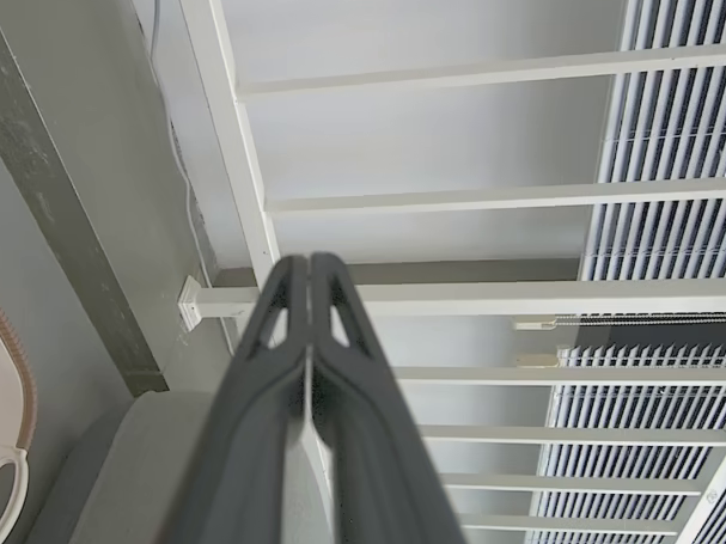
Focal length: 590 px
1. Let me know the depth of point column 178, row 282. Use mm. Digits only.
997
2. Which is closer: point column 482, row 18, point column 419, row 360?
point column 482, row 18
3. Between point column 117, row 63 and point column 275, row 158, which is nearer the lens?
point column 117, row 63
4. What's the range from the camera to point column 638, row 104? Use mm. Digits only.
881
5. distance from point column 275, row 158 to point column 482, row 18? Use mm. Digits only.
439
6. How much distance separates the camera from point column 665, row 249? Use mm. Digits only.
1063
